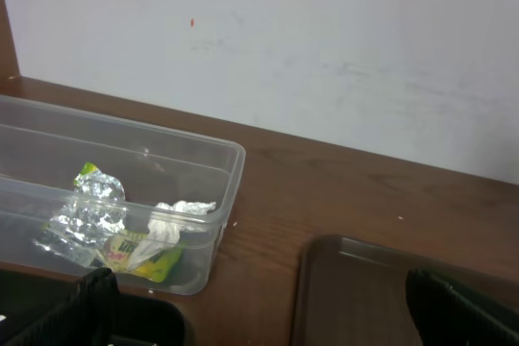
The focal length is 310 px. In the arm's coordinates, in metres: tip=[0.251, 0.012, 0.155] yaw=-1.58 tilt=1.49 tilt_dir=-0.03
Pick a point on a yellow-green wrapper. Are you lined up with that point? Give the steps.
Yellow-green wrapper: at (143, 259)
Spot straight below the gripper: below the image
Offset right in the image ≈ -0.072 m
Offset up in the image ≈ 0.123 m
Image right, in the arm's axes = (cos(yaw), sin(yaw)) = (cos(-1.58), sin(-1.58)) = (-0.009, -1.000)
Image up, in the arm's axes = (-sin(yaw), cos(yaw)) = (1.000, -0.009)
Move = offset right × image right + offset up × image up = -0.072 × (-0.009, -1.000) + 0.123 × (1.000, -0.009) = (0.124, 0.071) m
New position = tip + move = (0.251, 0.012) + (0.124, 0.071) = (0.375, 0.083) m
Distance to move = √(0.124² + 0.071²) = 0.143 m
Lined up (within 0.02 m)? 0.143 ≥ 0.02, so no
